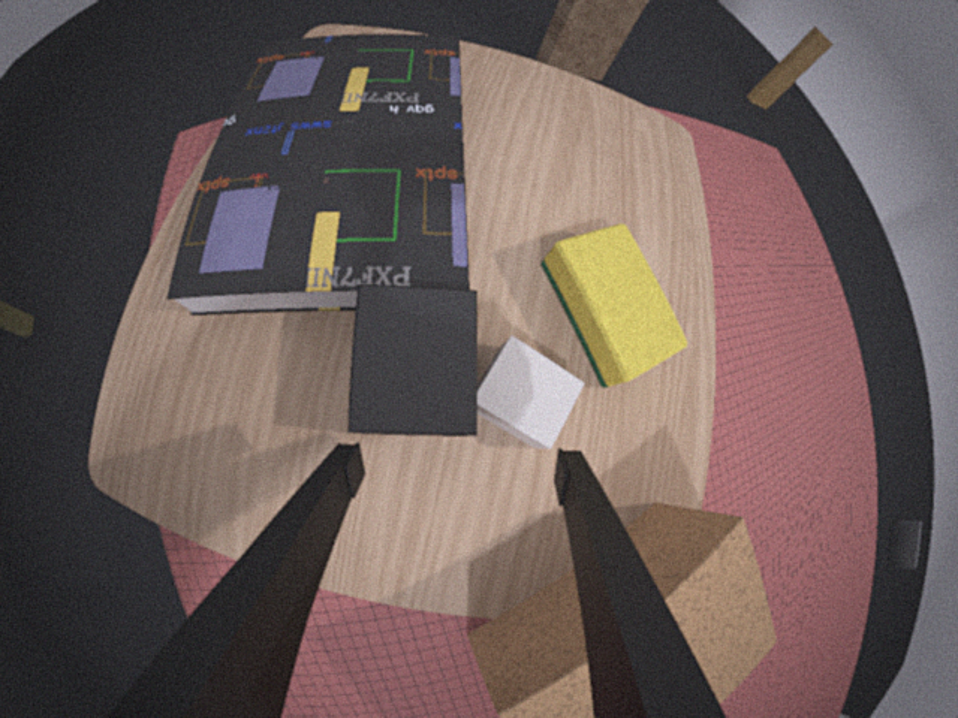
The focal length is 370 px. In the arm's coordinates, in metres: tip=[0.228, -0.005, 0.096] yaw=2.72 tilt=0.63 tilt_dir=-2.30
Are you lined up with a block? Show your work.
Block: at (413, 362)
Going straight down, the gripper lands at: (440, 455)
Offset right in the image: about -0.016 m
Offset up in the image: about 0.040 m
Image right, in the arm's axes = (cos(yaw), sin(yaw)) = (cos(2.72), sin(2.72)) = (-0.912, 0.409)
Image up, in the arm's axes = (-sin(yaw), cos(yaw)) = (-0.409, -0.912)
Move = offset right * image right + offset up * image up = -0.016 * (-0.912, 0.409) + 0.040 * (-0.409, -0.912) = (-0.002, -0.043) m
Goal = tip + move = (0.228, -0.005) + (-0.002, -0.043) = (0.226, -0.048) m
Length of the move = sqrt((-0.002)^2 + (-0.043)^2) = 0.043 m
Lined up (within 0.02 m)? 0.043 >= 0.02, so no
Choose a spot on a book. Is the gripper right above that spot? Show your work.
Book: at (331, 180)
Going straight down, the gripper lands at: (440, 455)
Offset right in the image: about -0.071 m
Offset up in the image: about 0.143 m
Image right, in the arm's axes = (cos(yaw), sin(yaw)) = (cos(2.72), sin(2.72)) = (-0.912, 0.409)
Image up, in the arm's axes = (-sin(yaw), cos(yaw)) = (-0.409, -0.912)
Move = offset right * image right + offset up * image up = -0.071 * (-0.912, 0.409) + 0.143 * (-0.409, -0.912) = (0.006, -0.159) m
Goal = tip + move = (0.228, -0.005) + (0.006, -0.159) = (0.234, -0.164) m
Length of the move = sqrt(0.006^2 + (-0.159)^2) = 0.159 m
Lined up (within 0.02 m)? 0.159 >= 0.02, so no
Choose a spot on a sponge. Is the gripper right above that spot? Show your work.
Sponge: at (612, 302)
Going straight down, the gripper lands at: (440, 455)
Offset right in the image: about 0.090 m
Offset up in the image: about 0.083 m
Image right, in the arm's axes = (cos(yaw), sin(yaw)) = (cos(2.72), sin(2.72)) = (-0.912, 0.409)
Image up, in the arm's axes = (-sin(yaw), cos(yaw)) = (-0.409, -0.912)
Move = offset right * image right + offset up * image up = 0.090 * (-0.912, 0.409) + 0.083 * (-0.409, -0.912) = (-0.116, -0.039) m
Goal = tip + move = (0.228, -0.005) + (-0.116, -0.039) = (0.112, -0.044) m
Length of the move = sqrt((-0.116)^2 + (-0.039)^2) = 0.122 m
Lined up (within 0.02 m)? 0.122 >= 0.02, so no
